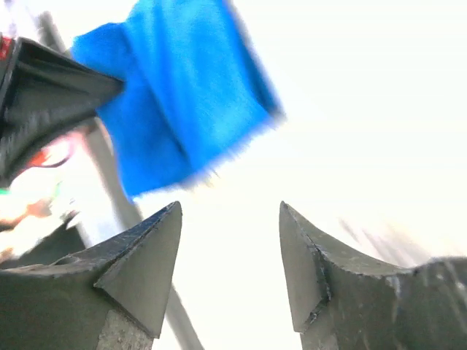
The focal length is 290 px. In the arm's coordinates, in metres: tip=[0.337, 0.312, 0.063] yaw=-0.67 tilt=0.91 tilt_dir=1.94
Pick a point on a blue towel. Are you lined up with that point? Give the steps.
Blue towel: at (197, 96)
Going straight down, the gripper lands at: (290, 179)
Error right in the picture ≈ -0.077 m
Error up in the picture ≈ 0.041 m
Picture right, in the arm's axes = (cos(yaw), sin(yaw)) = (cos(-0.67), sin(-0.67)) = (0.784, -0.621)
Picture up, in the arm's axes = (-sin(yaw), cos(yaw)) = (0.621, 0.784)
Move = error right × picture right + error up × picture up = -0.077 × (0.784, -0.621) + 0.041 × (0.621, 0.784) = (-0.035, 0.080) m
New position = tip + move = (0.337, 0.312) + (-0.035, 0.080) = (0.302, 0.392) m
Distance to move = √((-0.035)² + 0.080²) = 0.087 m
Lined up (within 0.02 m)? 0.087 ≥ 0.02, so no
